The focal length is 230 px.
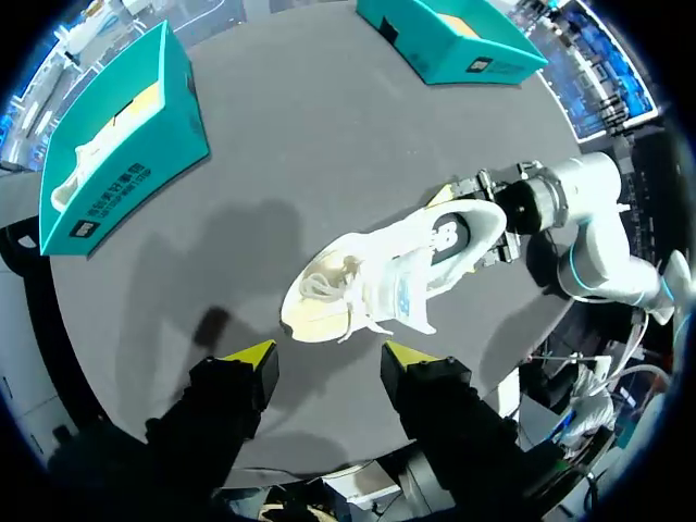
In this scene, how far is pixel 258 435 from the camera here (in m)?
0.301

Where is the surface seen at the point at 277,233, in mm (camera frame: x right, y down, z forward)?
(-84, -37, 303)

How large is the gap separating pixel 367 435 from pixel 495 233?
0.379 metres

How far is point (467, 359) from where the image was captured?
33.7cm

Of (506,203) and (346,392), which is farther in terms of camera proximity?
(346,392)

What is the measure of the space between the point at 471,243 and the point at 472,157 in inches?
7.20

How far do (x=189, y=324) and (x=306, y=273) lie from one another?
211 millimetres

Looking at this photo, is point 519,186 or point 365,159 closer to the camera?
point 519,186

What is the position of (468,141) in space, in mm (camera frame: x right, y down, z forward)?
(229, -212, 327)

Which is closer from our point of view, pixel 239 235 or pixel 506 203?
pixel 506 203

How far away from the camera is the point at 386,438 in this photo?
0.325 metres

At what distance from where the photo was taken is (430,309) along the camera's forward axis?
0.327 metres

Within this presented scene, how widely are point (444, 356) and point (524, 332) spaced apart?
0.215m

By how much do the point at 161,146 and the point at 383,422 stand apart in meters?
0.540

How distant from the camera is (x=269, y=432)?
0.303 meters

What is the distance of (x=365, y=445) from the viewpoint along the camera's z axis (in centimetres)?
32.1

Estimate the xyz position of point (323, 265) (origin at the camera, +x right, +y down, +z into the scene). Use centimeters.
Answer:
(-1.9, 0.6, 25.8)

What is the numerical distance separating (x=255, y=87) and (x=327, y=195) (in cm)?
24.1

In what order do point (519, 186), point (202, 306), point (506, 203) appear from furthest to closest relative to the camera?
point (202, 306)
point (506, 203)
point (519, 186)

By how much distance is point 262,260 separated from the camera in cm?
30.1

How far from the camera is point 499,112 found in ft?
1.095

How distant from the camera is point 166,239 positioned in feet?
0.933

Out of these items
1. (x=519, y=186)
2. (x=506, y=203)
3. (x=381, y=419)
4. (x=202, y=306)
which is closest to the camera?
(x=519, y=186)
